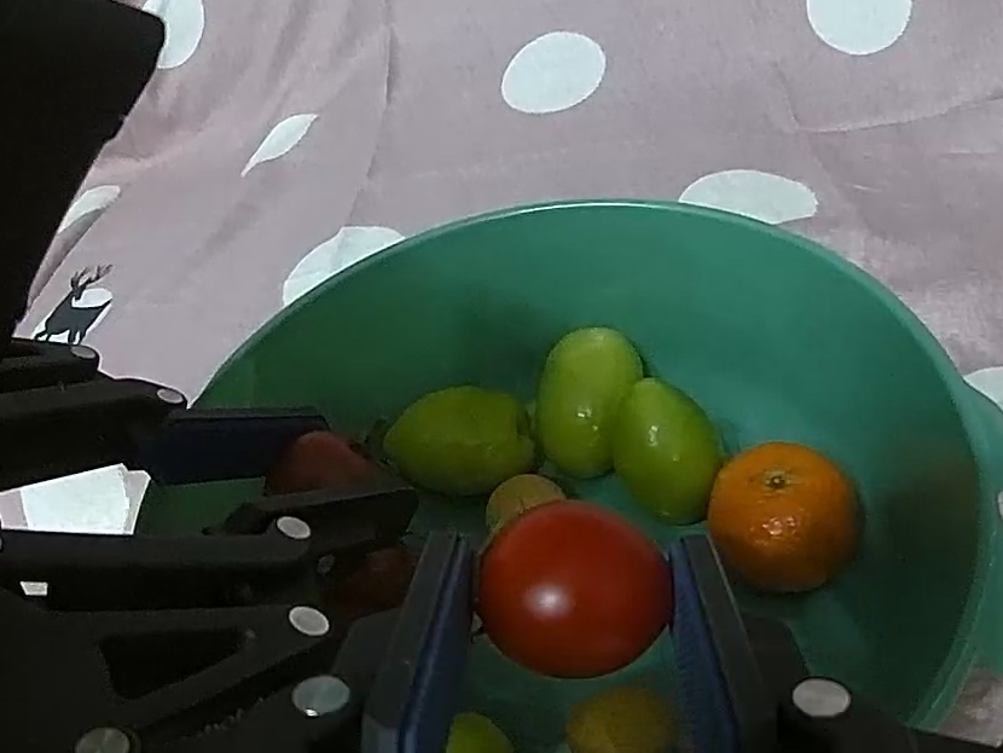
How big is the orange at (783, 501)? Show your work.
True size ≈ 4.2 cm
Edges: (783, 442), (783, 592)
Apparent size = 592 − 442 = 150 px
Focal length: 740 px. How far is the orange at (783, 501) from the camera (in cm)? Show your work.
Distance from the camera = focal length × true size ÷ apparent size = 740 × 4.2 ÷ 150 = 20.7 cm
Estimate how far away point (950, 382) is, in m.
0.155
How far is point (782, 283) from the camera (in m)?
0.210
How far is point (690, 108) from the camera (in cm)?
41.5
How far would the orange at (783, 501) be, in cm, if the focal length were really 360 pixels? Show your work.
Distance from the camera = focal length × true size ÷ apparent size = 360 × 4.2 ÷ 150 = 10.1 cm
